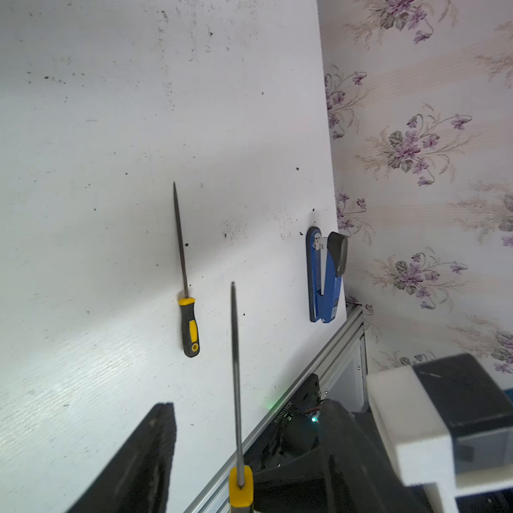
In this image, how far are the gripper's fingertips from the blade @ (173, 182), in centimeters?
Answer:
24.7 centimeters
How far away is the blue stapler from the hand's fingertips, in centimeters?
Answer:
41.9 centimeters
